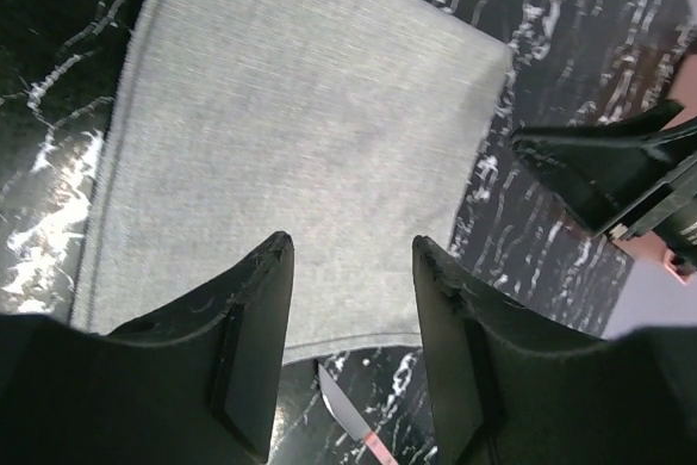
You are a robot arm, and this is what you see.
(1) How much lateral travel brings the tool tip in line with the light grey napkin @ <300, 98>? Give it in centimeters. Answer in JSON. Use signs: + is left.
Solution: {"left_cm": 3.2}
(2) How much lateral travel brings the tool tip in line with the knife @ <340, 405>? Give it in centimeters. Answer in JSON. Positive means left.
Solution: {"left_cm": 1.5}
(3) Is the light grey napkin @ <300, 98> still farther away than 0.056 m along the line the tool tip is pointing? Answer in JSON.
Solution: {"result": true}
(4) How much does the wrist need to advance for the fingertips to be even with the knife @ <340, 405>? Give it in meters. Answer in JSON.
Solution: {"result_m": 0.022}
